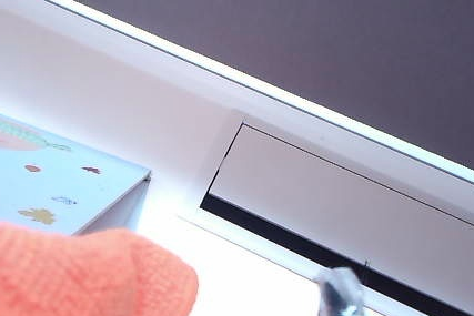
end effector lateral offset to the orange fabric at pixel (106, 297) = 0.6 in to the left.
